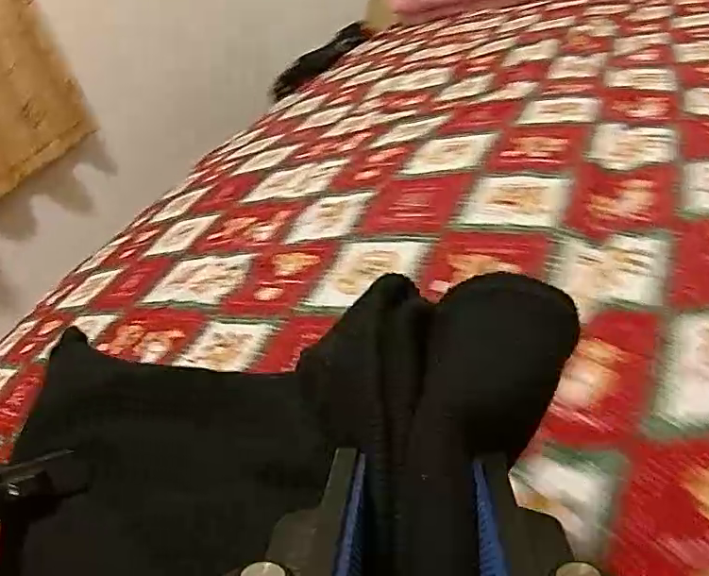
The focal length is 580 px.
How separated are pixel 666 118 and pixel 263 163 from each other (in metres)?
0.537

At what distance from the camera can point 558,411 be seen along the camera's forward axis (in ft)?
0.833

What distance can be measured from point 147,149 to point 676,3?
5.095 ft

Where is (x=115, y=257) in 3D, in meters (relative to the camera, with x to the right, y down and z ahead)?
(-0.329, -0.044, 0.753)

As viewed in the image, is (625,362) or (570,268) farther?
(570,268)

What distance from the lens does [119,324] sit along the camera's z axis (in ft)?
1.843

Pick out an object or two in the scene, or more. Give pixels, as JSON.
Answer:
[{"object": "pants", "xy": [180, 446]}]

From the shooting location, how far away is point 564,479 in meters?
0.218

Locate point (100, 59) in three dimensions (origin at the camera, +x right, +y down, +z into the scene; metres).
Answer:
(-0.808, -0.716, 1.605)

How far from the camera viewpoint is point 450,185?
0.501 m

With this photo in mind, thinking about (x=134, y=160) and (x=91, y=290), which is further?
(x=134, y=160)

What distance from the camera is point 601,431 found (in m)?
0.230

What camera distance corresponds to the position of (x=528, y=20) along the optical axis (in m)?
1.056

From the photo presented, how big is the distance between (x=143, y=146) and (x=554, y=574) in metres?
1.904

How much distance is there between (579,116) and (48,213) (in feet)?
4.804

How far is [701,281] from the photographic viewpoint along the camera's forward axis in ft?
0.924

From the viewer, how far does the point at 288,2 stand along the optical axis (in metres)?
2.038
